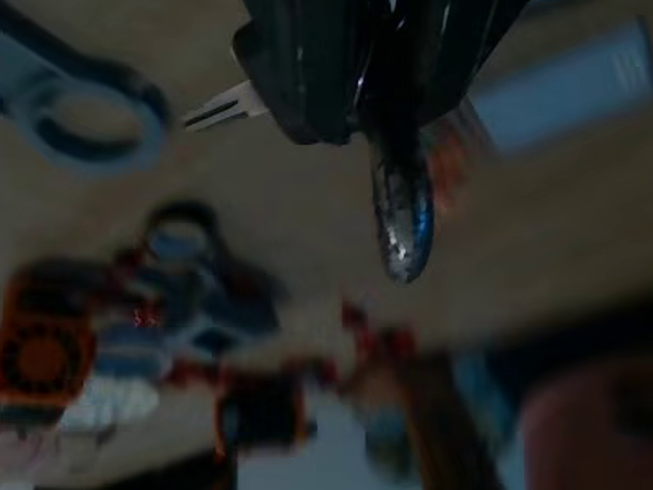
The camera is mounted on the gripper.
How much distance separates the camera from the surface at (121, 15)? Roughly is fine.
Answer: 26cm
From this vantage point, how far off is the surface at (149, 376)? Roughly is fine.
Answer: 65cm
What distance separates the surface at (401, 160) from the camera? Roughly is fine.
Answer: 8cm
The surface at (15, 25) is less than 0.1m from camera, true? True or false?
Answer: False
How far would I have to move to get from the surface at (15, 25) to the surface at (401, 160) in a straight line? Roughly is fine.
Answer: 24cm
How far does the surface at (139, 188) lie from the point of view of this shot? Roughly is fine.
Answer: 38cm
